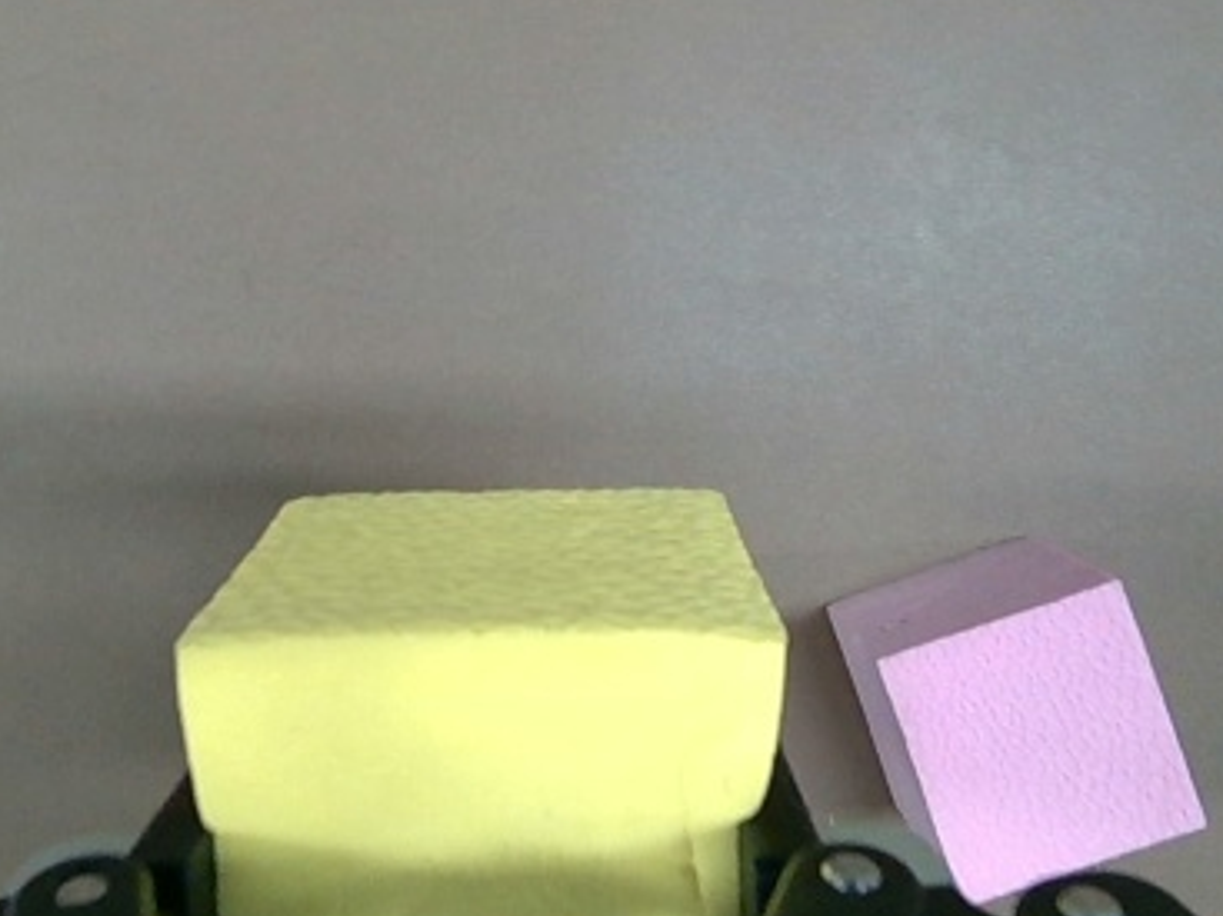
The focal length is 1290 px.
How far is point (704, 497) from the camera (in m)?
0.175
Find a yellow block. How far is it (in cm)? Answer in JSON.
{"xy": [484, 714], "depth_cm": 12.0}
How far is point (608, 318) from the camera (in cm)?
36.3
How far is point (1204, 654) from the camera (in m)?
0.355
